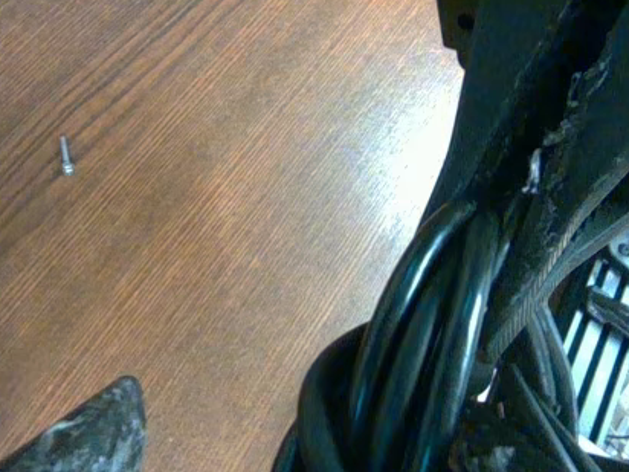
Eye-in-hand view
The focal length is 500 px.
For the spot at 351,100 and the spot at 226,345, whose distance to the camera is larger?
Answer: the spot at 351,100
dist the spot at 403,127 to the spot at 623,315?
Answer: 21 centimetres
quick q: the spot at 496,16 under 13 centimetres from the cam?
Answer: yep
